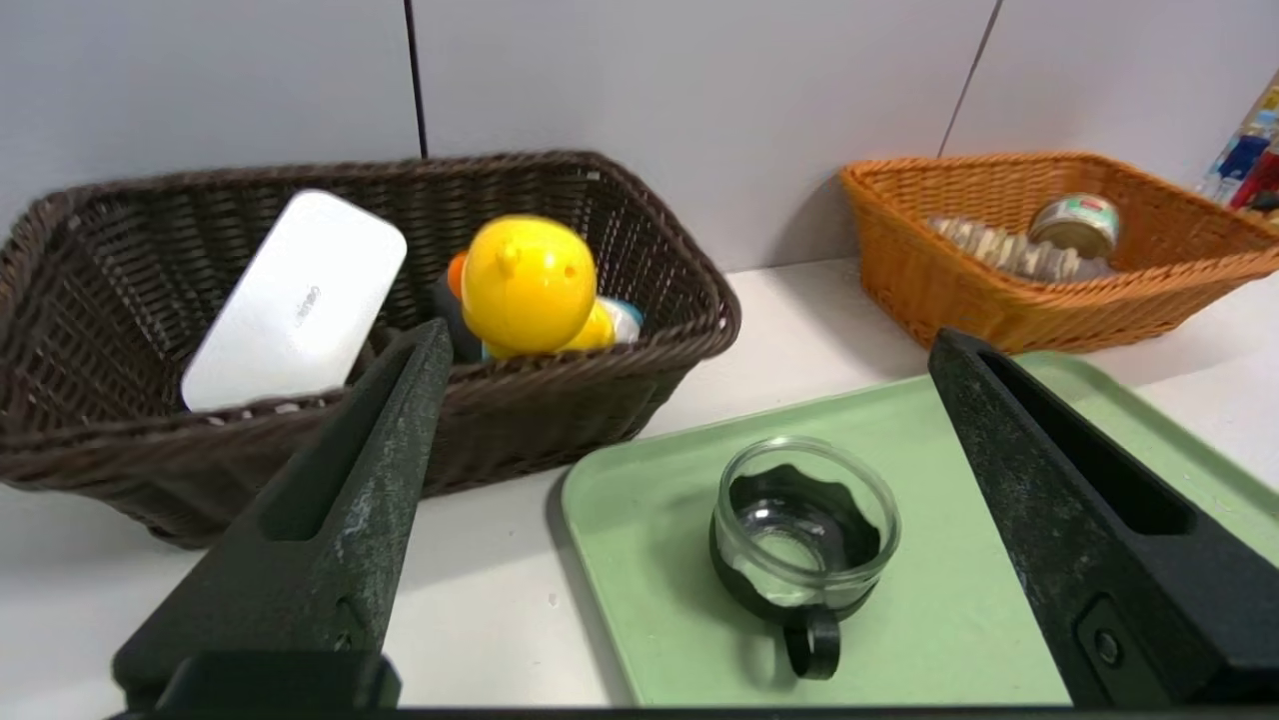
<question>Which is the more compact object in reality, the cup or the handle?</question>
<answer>handle</answer>
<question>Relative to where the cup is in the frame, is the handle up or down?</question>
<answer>down</answer>
